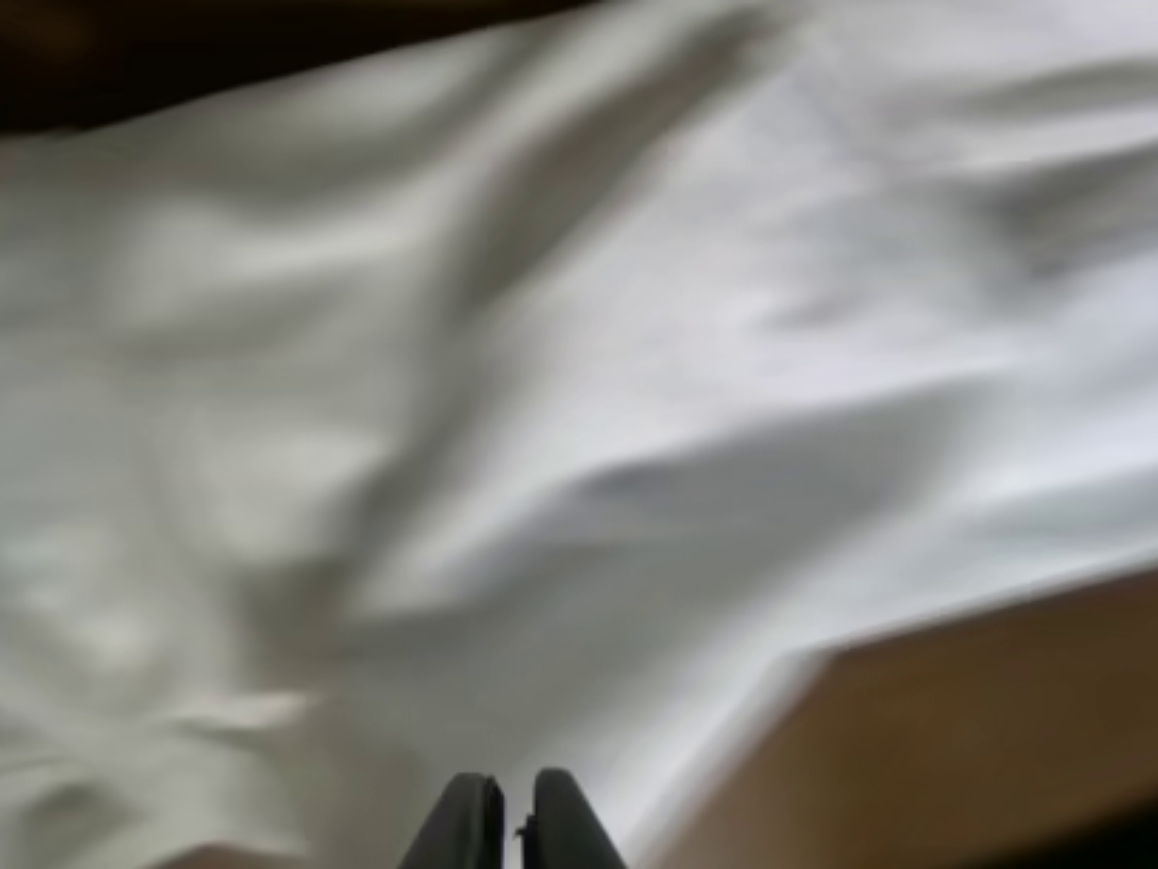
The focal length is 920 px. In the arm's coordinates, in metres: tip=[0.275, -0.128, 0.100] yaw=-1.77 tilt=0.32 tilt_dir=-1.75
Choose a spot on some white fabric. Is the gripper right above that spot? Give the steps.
White fabric: pixel (358, 442)
Spot straight below the gripper: (325, 441)
Offset right in the image ~ 0.006 m
Offset up in the image ~ -0.001 m
Image right, in the arm's axes = (cos(yaw), sin(yaw)) = (cos(-1.77), sin(-1.77)) = (-0.198, -0.980)
Image up, in the arm's axes = (-sin(yaw), cos(yaw)) = (0.980, -0.198)
Move = offset right * image right + offset up * image up = 0.006 * (-0.198, -0.980) + (-0.001) * (0.980, -0.198) = (-0.002, -0.006) m
Goal = tip + move = (0.275, -0.128) + (-0.002, -0.006) = (0.273, -0.134) m
Length of the move = sqrt((-0.002)**2 + (-0.006)**2) = 0.006 m
Lined up (within 0.02 m)? 0.006 < 0.02, so yes
